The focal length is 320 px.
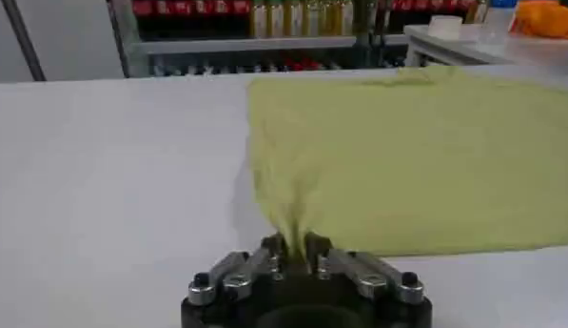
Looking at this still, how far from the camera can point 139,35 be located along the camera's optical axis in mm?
1203

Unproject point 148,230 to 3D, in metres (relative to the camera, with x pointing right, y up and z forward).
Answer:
(-0.103, -0.051, 0.236)

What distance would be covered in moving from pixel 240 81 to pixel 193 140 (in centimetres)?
19.8

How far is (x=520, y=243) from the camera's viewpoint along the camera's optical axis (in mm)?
223

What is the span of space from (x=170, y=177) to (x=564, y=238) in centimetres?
31.9

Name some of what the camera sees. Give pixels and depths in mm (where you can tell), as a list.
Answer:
- shirt (419, 152)
- tabletop (95, 181): 285 mm

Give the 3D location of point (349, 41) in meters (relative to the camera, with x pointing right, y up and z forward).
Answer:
(0.280, 0.523, 1.356)

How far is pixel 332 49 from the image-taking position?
1375mm

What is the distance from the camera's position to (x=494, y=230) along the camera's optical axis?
0.760 feet

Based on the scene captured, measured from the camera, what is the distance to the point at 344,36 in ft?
4.39

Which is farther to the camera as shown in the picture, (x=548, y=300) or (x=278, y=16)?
(x=278, y=16)

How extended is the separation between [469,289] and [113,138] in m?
0.36

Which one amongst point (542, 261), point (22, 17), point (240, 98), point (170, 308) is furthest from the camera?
point (22, 17)

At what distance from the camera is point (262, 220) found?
24.8 cm

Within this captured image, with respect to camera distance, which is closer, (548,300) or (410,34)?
(548,300)

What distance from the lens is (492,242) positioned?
22.3cm

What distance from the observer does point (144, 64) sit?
4.194 feet

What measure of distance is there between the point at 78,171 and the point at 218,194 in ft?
0.48
